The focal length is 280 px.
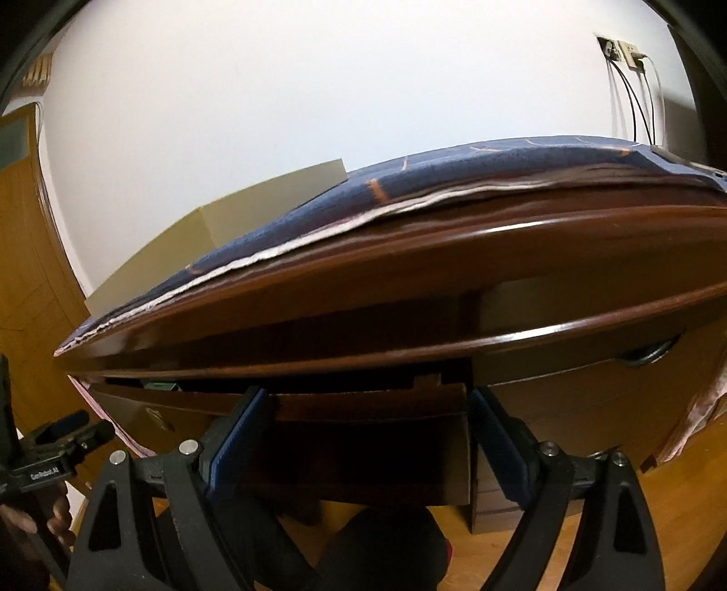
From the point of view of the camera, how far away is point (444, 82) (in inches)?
17.78

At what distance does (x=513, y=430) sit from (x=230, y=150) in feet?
2.808

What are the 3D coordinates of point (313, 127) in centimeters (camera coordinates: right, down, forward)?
(-12.9, -45.3, 57.1)

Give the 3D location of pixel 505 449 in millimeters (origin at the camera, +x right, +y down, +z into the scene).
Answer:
(46, 45, 76)

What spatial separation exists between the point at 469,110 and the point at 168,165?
0.913 meters

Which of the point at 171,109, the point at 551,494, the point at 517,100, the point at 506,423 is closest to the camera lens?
the point at 551,494

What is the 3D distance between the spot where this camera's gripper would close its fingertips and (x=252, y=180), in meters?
0.756

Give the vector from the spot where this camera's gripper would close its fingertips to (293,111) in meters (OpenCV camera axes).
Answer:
(-0.179, -0.533, 0.418)

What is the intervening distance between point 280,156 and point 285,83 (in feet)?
0.670

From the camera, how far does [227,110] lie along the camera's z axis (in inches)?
21.73

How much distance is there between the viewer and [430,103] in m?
0.492

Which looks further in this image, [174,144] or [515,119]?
[174,144]

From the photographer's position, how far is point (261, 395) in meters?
0.105

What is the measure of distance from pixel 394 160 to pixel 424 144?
0.276 ft

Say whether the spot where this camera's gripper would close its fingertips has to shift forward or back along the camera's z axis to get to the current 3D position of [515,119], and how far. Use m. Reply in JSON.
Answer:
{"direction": "forward", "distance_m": 0.333}

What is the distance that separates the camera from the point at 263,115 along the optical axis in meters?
0.561

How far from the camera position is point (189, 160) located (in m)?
0.656

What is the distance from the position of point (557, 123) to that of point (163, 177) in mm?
1178

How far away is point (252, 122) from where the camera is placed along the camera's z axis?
57.4cm

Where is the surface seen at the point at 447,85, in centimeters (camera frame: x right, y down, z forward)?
(18.1, -50.5, 45.5)

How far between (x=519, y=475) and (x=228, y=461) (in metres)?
0.091

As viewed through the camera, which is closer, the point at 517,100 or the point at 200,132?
the point at 517,100

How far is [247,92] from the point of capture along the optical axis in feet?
1.697

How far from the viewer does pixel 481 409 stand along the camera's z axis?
0.317 ft

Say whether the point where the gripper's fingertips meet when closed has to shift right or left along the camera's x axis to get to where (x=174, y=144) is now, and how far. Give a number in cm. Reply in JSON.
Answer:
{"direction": "left", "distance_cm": 61.6}

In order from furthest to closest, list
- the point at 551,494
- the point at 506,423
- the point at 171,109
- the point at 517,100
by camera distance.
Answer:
the point at 171,109
the point at 517,100
the point at 506,423
the point at 551,494

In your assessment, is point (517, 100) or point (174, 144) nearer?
point (517, 100)
